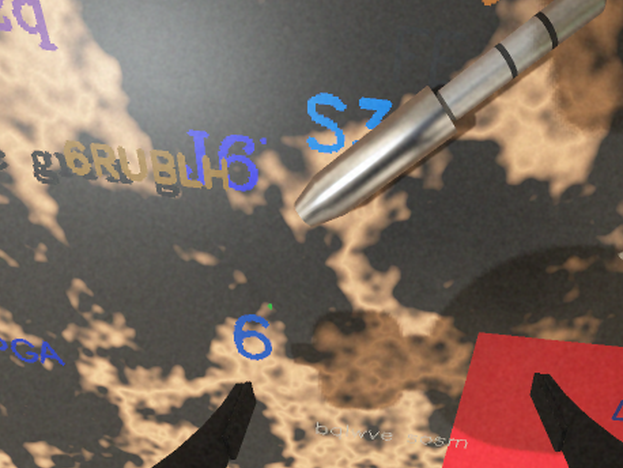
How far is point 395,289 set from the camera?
96mm

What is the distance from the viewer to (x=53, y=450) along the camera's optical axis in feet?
0.47

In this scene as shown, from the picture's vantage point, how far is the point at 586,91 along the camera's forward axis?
72mm

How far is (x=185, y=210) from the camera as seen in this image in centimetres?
9.8

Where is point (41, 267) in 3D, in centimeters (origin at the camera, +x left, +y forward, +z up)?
(6.6, 11.2, -1.0)

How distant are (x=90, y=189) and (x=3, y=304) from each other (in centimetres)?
4.7

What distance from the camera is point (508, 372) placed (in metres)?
0.10

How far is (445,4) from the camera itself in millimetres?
72

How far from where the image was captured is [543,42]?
0.209 feet

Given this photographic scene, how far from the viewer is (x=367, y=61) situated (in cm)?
7.8

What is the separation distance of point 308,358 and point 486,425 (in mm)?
58

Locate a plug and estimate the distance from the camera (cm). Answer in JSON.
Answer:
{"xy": [434, 114], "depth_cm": 7.0}

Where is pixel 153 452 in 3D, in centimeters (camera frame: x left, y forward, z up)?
(5.2, 13.6, -7.4)
